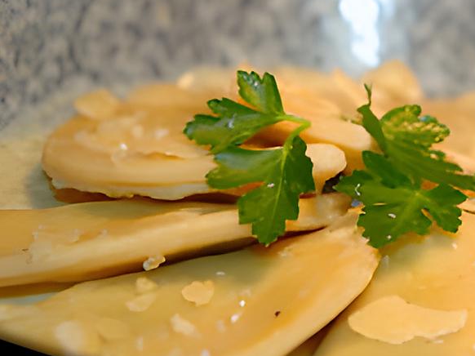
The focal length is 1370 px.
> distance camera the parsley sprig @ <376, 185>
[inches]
About 10.7 inches
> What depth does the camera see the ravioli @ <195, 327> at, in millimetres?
About 241 millimetres
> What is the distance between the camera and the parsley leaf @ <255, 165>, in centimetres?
About 26.5 centimetres
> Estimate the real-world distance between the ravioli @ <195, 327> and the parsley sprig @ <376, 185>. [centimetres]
About 4.9 centimetres
